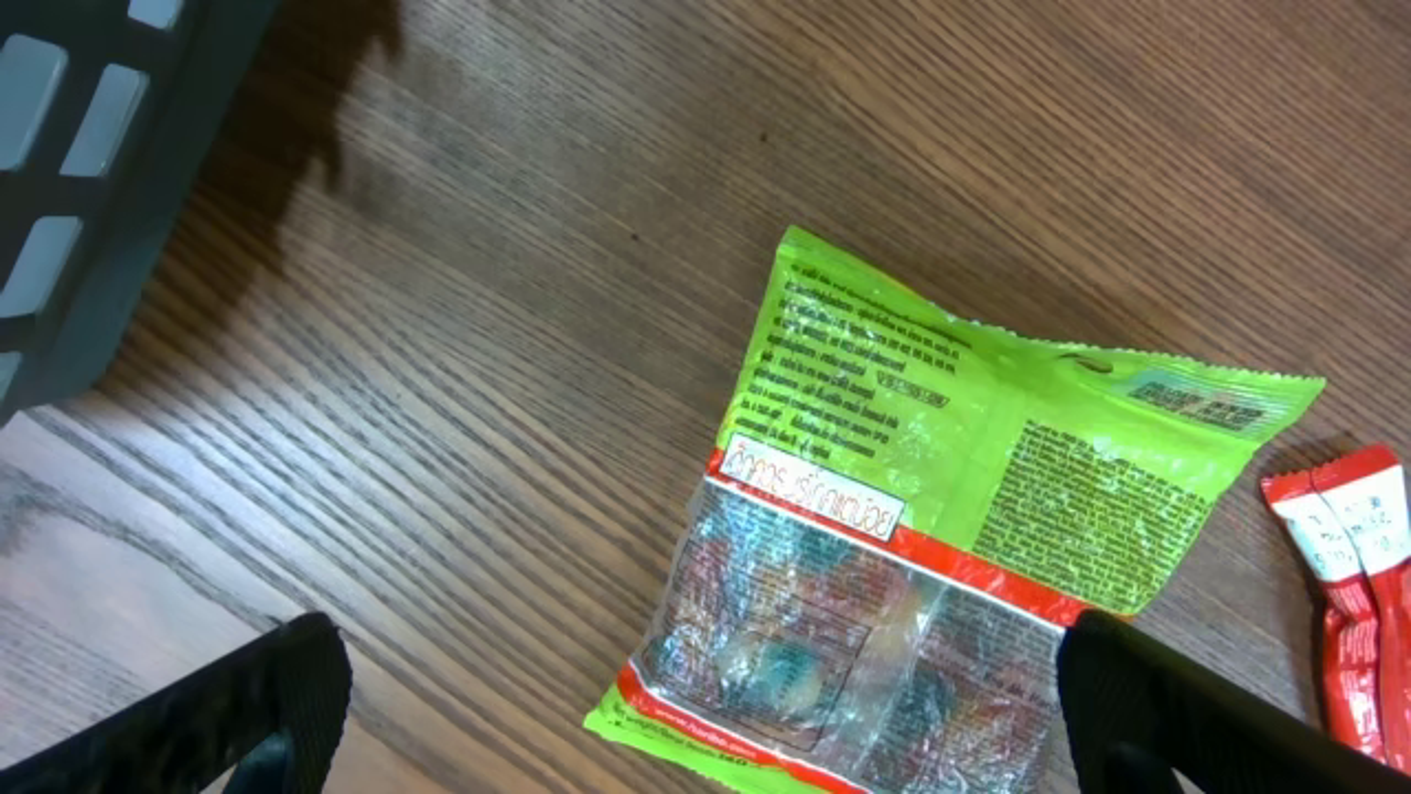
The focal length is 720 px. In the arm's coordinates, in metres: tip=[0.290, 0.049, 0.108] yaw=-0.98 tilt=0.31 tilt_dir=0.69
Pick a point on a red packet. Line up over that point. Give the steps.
Red packet: at (1359, 484)
Going straight down, the gripper lands at: (717, 466)
Gap right in the picture ≈ 0.184 m
Gap up in the picture ≈ -0.004 m
Picture right, in the arm's axes = (cos(yaw), sin(yaw)) = (cos(-0.98), sin(-0.98)) = (0.557, -0.830)
Picture up, in the arm's axes = (-sin(yaw), cos(yaw)) = (0.830, 0.557)
Move = gap right * picture right + gap up * picture up = 0.184 * (0.557, -0.830) + (-0.004) * (0.830, 0.557) = (0.099, -0.155) m
New position = tip + move = (0.290, 0.049) + (0.099, -0.155) = (0.389, -0.106) m
Distance to move = sqrt(0.099^2 + (-0.155)^2) = 0.184 m
Lined up to begin with (within 0.02 m)? 0.184 >= 0.02, so no
